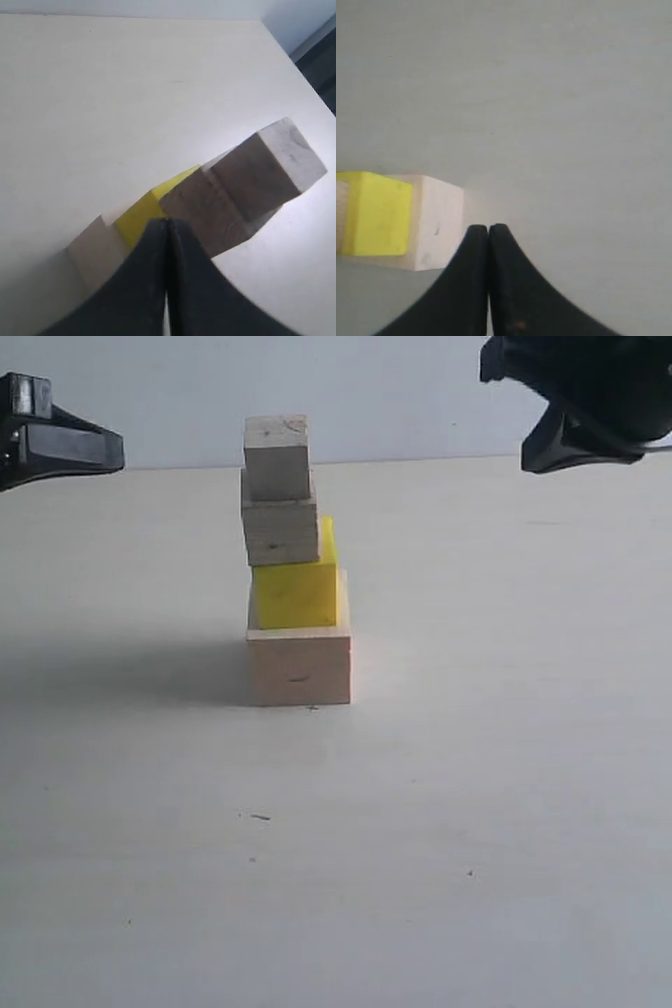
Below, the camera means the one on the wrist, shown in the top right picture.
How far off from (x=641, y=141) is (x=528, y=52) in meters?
0.149

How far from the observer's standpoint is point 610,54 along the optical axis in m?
0.342

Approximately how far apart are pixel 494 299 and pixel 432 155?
0.302 m

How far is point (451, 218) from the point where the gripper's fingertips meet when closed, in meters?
0.224

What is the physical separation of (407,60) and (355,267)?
25.7 cm

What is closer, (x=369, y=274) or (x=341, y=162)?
(x=369, y=274)

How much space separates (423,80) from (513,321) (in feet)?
1.255

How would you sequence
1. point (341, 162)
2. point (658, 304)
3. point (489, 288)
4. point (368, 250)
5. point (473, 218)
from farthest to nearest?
point (341, 162) → point (473, 218) → point (658, 304) → point (368, 250) → point (489, 288)

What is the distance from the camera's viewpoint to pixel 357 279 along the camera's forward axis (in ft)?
1.284

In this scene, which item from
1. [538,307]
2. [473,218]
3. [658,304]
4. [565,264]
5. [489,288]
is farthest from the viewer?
[473,218]

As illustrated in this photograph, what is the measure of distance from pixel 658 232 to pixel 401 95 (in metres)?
0.314

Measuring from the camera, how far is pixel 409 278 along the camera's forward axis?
36.9 centimetres

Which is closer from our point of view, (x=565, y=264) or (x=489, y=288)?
(x=489, y=288)

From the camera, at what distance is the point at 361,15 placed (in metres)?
0.470

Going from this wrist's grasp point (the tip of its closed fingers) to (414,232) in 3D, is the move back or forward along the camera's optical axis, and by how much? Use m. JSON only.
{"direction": "forward", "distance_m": 0.166}

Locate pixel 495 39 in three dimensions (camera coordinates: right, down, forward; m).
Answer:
(-0.010, -0.146, 0.389)

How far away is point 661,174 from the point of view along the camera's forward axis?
305mm

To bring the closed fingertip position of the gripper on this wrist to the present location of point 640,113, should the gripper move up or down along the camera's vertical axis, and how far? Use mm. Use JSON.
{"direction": "up", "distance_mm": 78}

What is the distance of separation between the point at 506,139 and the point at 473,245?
0.264 meters

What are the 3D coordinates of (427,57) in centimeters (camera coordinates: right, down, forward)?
(-9.4, -13.6, 41.6)

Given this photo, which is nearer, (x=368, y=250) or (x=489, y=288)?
(x=489, y=288)

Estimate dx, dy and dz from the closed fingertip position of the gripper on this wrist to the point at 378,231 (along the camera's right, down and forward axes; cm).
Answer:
(-8.8, 1.9, 13.4)

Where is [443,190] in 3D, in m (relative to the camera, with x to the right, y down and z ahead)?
(-0.058, 0.022, 0.327)

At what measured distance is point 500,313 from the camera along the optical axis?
0.077 m

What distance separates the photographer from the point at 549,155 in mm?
341

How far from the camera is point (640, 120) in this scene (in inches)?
12.59

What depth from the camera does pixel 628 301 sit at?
29.5 centimetres
